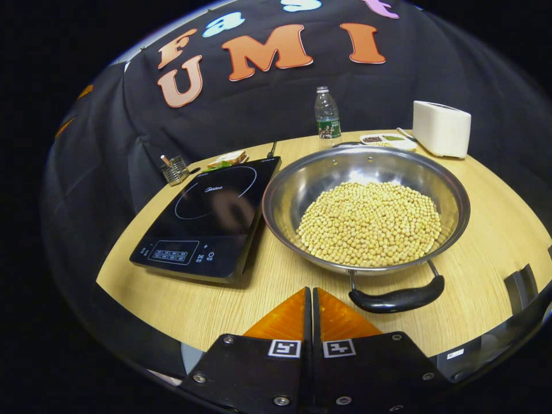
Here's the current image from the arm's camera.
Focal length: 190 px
how far away is the round steel pot at x=365, y=198 from the camera in this shot
Use cm. Round it. -> Approximately 25 cm.
What distance separates pixel x=176, y=292 from the camera? Use cm. Round it. -> Approximately 21 cm.
i need the depth for the black induction cooktop at x=207, y=215
Use cm. Round it. -> Approximately 27 cm.
